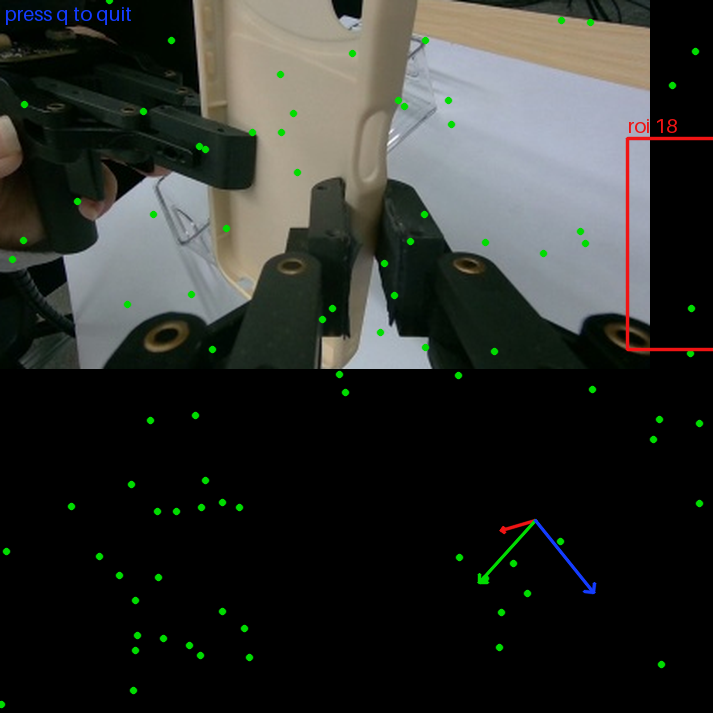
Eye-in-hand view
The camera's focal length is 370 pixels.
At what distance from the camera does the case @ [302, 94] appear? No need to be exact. 10 centimetres, roughly.
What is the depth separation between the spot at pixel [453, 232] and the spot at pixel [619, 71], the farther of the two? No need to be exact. 5 centimetres farther.
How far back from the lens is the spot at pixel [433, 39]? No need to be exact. Estimated at 42 centimetres.
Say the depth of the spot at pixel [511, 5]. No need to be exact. It's roughly 139 centimetres from the lens.
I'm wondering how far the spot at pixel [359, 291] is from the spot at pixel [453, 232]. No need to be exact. I'd say 19 centimetres.
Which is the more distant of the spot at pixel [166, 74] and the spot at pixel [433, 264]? That would be the spot at pixel [166, 74].
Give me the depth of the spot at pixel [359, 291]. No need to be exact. It's about 10 centimetres away.
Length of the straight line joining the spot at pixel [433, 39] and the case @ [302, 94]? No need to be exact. That's roughly 38 centimetres.
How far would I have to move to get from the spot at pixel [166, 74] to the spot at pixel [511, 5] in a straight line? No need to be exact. Around 159 centimetres.
